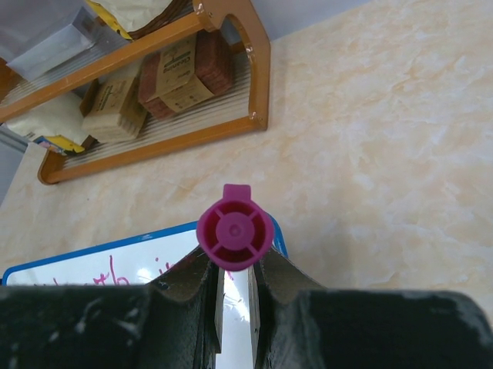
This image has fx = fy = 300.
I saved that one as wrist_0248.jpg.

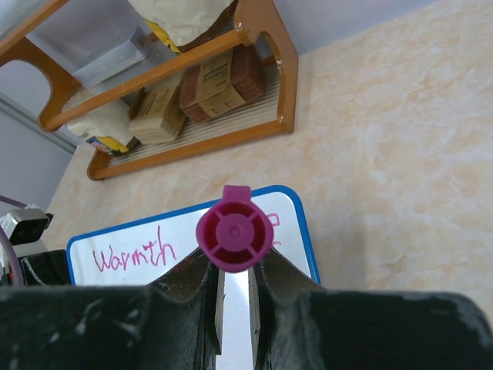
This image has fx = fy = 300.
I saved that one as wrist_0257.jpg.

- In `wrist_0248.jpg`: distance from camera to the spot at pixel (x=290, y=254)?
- 0.326 metres.
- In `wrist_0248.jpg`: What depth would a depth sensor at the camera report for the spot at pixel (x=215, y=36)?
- 0.446 metres.
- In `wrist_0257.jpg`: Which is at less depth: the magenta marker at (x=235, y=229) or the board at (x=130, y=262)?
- The magenta marker.
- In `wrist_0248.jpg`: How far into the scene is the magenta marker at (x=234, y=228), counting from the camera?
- 0.073 metres.
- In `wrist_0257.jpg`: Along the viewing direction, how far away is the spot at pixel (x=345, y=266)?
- 0.329 metres.
